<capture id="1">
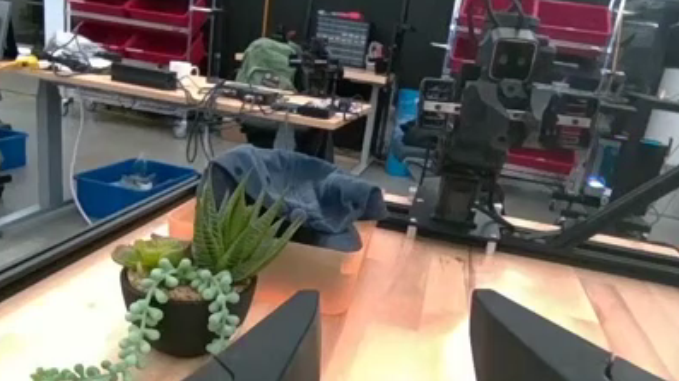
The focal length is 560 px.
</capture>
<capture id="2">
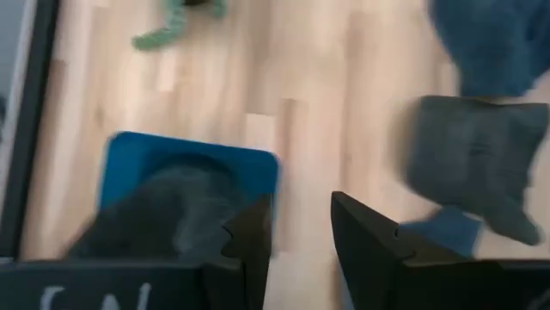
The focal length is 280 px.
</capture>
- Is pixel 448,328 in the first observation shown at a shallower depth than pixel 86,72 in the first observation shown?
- Yes.
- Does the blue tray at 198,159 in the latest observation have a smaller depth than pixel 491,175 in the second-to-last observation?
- Yes.
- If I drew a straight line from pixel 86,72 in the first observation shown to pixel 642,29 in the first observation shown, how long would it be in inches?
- 129.8 in.
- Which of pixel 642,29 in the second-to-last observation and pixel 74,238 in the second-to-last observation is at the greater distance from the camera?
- Pixel 642,29 in the second-to-last observation.
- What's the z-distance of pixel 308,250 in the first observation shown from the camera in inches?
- 20.1 in.
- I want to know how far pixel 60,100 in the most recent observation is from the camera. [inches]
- 13.9 in.
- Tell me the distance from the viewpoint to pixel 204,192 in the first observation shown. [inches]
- 16.4 in.
